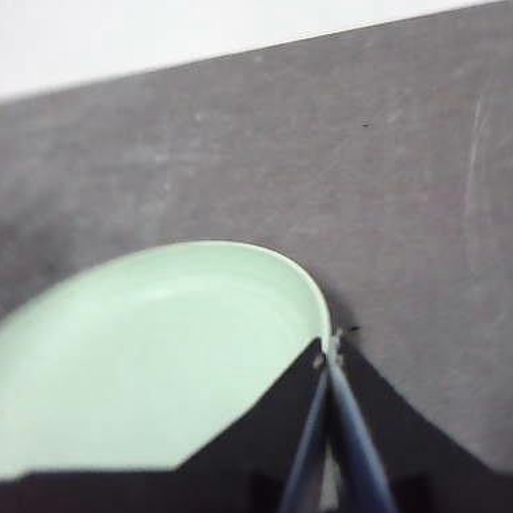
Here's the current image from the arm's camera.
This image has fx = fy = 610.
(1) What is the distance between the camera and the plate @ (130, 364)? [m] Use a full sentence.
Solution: The picture puts the plate at a depth of 0.32 m.
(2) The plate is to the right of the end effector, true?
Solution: nope
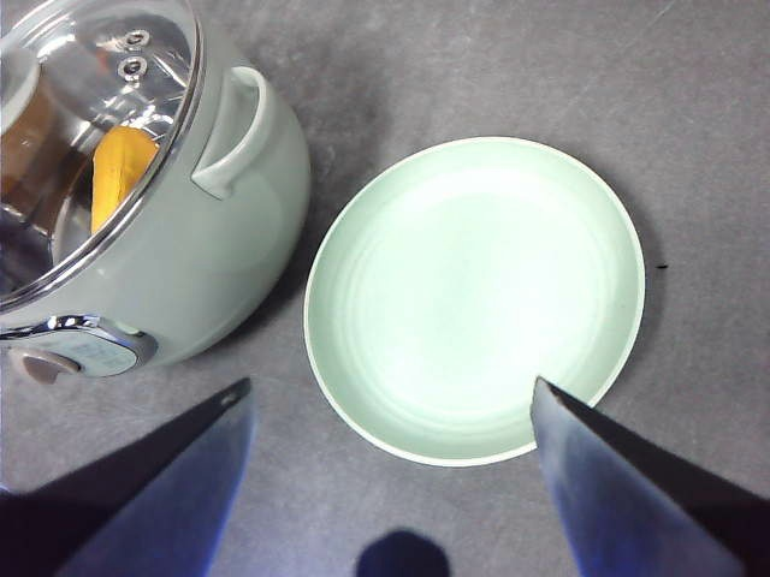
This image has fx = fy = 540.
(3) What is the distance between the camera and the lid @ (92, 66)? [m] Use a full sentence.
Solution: The picture puts the lid @ (92, 66) at a depth of 0.38 m.
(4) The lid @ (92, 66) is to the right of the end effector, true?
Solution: nope
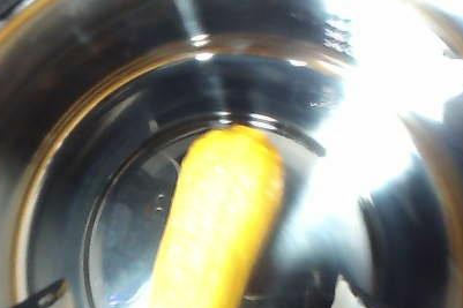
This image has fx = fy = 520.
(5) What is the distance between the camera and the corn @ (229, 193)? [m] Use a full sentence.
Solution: The picture puts the corn at a depth of 0.19 m.
